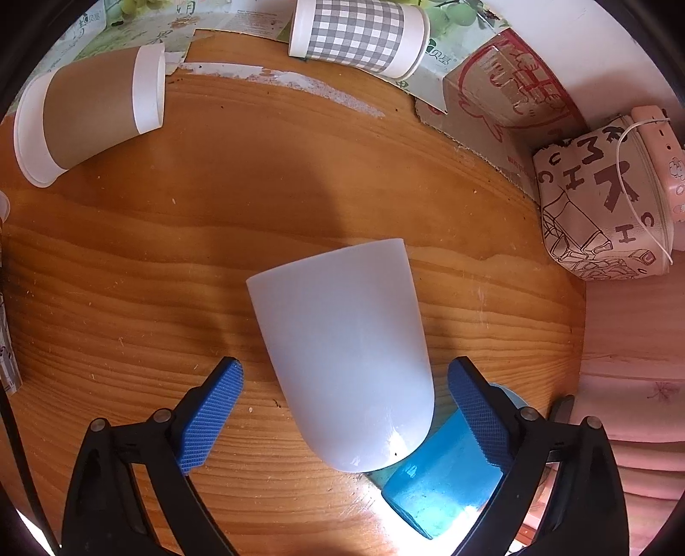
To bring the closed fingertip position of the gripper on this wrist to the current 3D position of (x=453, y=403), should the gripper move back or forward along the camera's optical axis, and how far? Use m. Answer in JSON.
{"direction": "forward", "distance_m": 0.034}

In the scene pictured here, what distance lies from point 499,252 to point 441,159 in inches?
3.56

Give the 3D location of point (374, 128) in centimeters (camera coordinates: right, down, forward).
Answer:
(2.1, -10.7, 15.5)

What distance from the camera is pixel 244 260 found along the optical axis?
0.122 meters

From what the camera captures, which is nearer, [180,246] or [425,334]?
[180,246]

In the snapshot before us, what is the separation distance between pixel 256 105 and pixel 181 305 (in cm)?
12.3

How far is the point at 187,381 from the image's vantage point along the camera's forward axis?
4.22 inches

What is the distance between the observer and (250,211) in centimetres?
12.4

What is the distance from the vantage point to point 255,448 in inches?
4.57

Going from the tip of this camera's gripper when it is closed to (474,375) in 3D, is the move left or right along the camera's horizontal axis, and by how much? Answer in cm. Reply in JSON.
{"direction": "right", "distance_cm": 5.1}

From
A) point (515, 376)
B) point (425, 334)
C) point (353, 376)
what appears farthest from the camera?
point (515, 376)

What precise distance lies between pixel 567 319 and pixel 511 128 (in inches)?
9.82

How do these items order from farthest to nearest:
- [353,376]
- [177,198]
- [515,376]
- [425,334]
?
[515,376]
[425,334]
[177,198]
[353,376]

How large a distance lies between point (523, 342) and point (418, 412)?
6.98 inches

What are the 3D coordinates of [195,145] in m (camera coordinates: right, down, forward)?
(-0.082, -0.078, 0.113)

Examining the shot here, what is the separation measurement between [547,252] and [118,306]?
1.225 feet

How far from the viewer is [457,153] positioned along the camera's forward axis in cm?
18.2

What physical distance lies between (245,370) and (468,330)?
0.488 ft

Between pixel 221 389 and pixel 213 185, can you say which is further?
pixel 213 185

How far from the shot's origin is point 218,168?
0.118 m

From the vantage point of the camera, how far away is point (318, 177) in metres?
0.138

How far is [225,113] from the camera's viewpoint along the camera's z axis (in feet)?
0.392

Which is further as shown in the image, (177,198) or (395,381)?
(177,198)

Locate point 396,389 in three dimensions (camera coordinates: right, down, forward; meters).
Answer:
(0.019, 0.037, 0.087)

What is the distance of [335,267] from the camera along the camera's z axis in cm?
8.1

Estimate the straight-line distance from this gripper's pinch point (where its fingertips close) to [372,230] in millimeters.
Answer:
71

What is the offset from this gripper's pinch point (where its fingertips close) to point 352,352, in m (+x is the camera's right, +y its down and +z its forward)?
(0.003, -0.013, -0.048)
